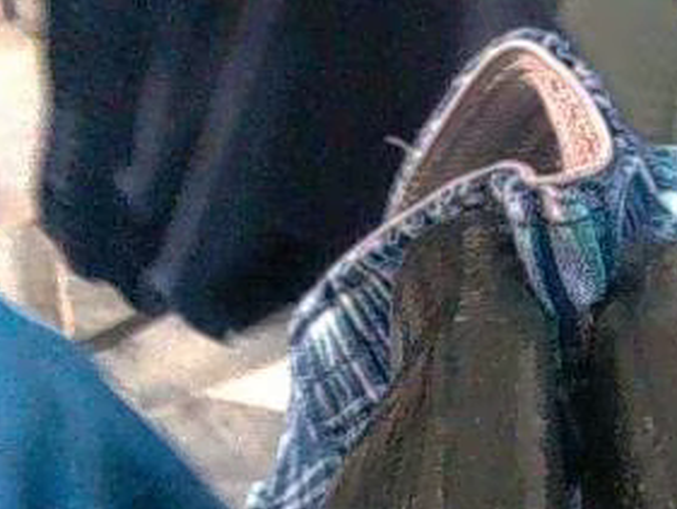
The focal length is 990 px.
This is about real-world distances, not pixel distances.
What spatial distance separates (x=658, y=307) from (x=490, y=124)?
4.8 cm

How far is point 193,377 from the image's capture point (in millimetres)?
992

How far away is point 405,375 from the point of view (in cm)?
7.1

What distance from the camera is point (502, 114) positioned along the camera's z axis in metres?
0.114

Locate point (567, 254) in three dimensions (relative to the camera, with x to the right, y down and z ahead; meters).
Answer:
(0.019, 0.000, 0.080)

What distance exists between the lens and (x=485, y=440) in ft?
0.209

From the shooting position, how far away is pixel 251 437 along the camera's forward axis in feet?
3.133

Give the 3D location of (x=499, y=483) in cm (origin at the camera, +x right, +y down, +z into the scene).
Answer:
(1.0, 1.4, 6.1)

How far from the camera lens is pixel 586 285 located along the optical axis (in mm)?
80

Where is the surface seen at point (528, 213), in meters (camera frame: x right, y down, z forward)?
(0.016, -0.003, 0.082)

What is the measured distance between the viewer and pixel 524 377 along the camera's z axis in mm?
68

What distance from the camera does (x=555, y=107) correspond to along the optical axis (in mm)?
101

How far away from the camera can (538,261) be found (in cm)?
8.1

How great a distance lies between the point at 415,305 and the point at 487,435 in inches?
0.73

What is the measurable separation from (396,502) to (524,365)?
0.046ft
